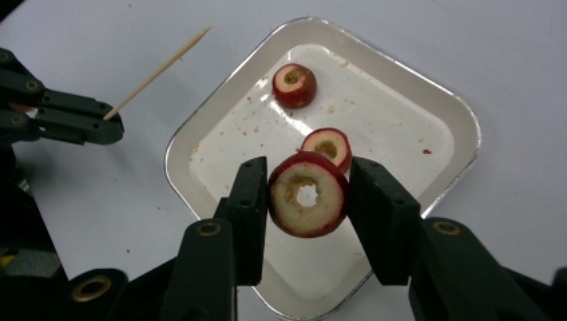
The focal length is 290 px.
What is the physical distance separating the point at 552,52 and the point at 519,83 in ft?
0.084

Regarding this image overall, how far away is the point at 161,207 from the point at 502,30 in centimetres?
25.2

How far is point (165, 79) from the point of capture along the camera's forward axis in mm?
248

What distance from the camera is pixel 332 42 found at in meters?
0.199

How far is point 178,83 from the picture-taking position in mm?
242

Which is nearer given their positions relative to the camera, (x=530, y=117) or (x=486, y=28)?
(x=530, y=117)

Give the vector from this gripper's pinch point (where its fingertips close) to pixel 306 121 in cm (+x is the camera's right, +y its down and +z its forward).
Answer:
(0.7, -3.2, 8.0)

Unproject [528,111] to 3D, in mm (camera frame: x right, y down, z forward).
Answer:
(135, -27, 159)

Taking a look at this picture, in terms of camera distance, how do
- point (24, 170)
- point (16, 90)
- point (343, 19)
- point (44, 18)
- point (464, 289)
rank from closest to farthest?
point (464, 289) → point (16, 90) → point (343, 19) → point (24, 170) → point (44, 18)

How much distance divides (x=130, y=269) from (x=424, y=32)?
0.839ft

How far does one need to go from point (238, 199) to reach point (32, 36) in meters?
0.413

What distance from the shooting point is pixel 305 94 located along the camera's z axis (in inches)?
7.27

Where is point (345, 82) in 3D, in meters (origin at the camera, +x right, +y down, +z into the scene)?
(0.042, -0.052, 0.194)

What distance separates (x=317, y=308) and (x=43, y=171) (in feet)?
0.864

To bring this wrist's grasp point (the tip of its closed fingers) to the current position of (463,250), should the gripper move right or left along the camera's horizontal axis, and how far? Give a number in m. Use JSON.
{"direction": "right", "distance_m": 0.028}

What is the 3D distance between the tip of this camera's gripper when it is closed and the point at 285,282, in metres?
0.083

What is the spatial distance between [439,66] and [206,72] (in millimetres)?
170

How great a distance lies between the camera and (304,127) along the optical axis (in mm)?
192

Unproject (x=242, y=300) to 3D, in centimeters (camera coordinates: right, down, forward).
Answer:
(-2.4, 8.3, 17.1)

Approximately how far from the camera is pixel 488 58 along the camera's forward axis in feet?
0.571

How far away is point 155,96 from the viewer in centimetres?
24.5

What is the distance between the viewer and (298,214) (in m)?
0.085

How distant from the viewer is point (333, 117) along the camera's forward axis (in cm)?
18.8

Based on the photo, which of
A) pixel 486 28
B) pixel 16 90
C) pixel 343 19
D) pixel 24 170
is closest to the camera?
pixel 16 90

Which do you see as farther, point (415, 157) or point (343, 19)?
point (343, 19)

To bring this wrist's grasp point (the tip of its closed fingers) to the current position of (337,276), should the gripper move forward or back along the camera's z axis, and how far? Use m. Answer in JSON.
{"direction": "forward", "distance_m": 0.046}

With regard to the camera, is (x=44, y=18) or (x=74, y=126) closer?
(x=74, y=126)
